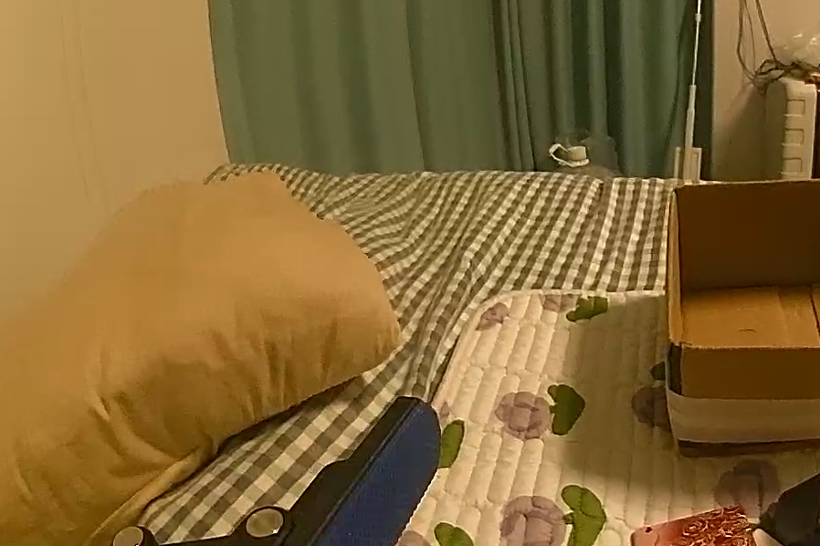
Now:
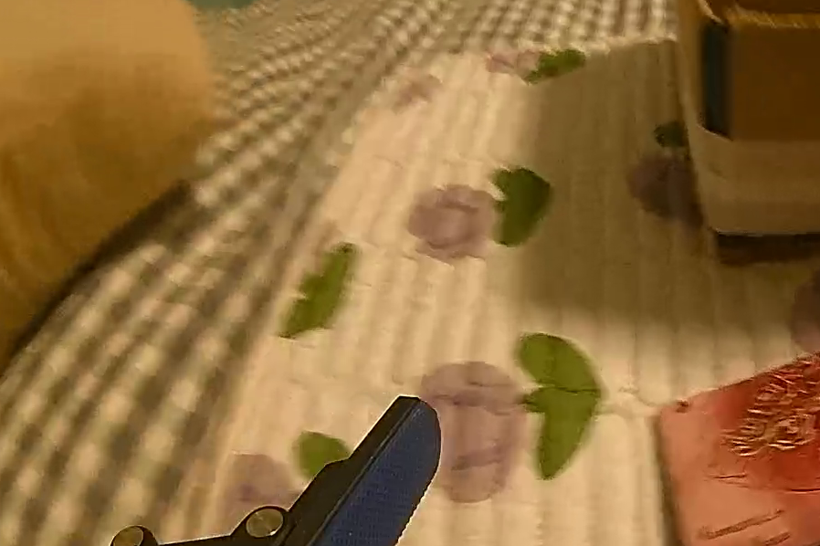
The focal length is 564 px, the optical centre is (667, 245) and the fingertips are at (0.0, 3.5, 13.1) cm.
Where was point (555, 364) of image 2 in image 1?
[582, 502]
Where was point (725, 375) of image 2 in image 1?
[674, 516]
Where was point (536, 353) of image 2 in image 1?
[572, 496]
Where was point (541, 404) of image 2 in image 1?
[573, 520]
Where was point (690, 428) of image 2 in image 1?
[650, 540]
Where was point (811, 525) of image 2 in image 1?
out of view
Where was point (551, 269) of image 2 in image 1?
[581, 450]
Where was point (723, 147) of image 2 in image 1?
[679, 399]
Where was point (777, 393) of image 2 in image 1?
[698, 526]
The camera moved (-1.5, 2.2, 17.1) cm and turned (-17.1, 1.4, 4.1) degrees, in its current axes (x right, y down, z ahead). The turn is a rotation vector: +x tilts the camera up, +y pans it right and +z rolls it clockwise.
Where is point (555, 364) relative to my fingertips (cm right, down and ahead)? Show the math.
Same point in image 1: (582, 502)
Lens distortion: too large to triangulate
Depth by eye ≈ 18.8 cm
Right of the camera = (x − centre x) × depth / focal length = (555 − 667) × 18.8 / 564 = -3.7 cm
Down from the camera = (y − centre y) × depth / focal length = (364 − 245) × 18.8 / 564 = 4.0 cm
From the fingertips = (right, down, depth) − fingertips = (-3.7, 4.0, 18.8) − (0.0, 3.5, 13.1) = (-3.7, 0.5, 5.7) cm
Between the fingers? no
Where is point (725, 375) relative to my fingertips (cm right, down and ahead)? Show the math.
Same point in image 1: (674, 516)
Lens distortion: too large to triangulate
Depth by eye ≈ 19.6 cm
Right of the camera = (x − centre x) × depth / focal length = (725 − 667) × 19.6 / 564 = 2.0 cm
Down from the camera = (y − centre y) × depth / focal length = (375 − 245) × 19.6 / 564 = 4.5 cm
From the fingertips = (right, down, depth) − fingertips = (2.0, 4.5, 19.6) − (0.0, 3.5, 13.1) = (2.0, 1.0, 6.5) cm
Between the fingers? no
